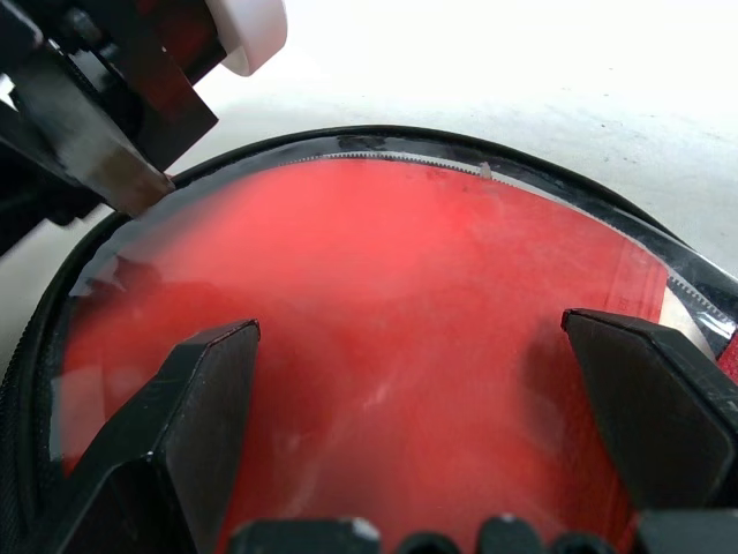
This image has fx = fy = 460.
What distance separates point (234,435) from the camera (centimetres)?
Roughly 8.7 cm.

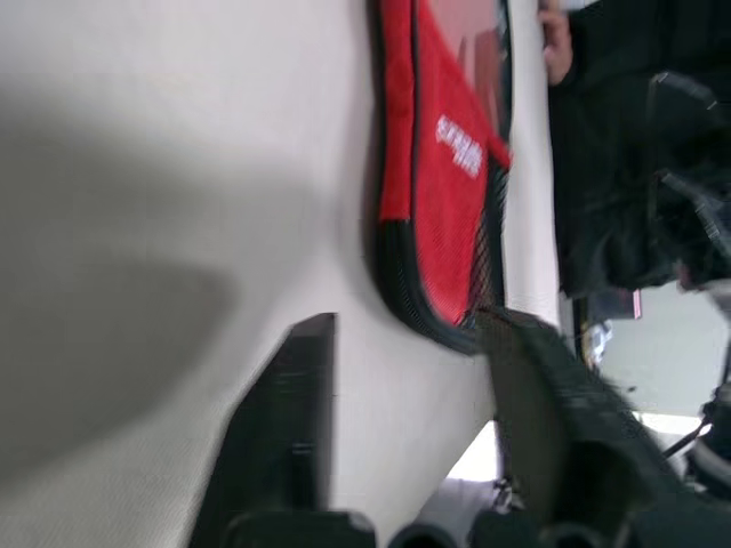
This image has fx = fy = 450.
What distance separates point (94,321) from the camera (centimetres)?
Roughly 7.8 cm.

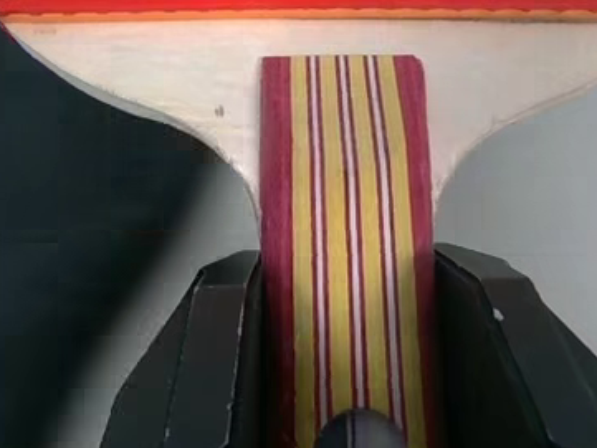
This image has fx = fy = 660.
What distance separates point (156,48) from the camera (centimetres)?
Roughly 10.4 cm.

